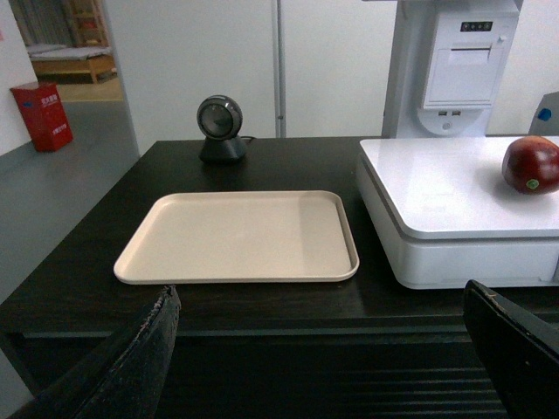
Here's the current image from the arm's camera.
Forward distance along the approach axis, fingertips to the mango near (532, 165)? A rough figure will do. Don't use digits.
Twenty-eight centimetres

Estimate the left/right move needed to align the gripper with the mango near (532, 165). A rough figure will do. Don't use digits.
Right: twenty-six centimetres

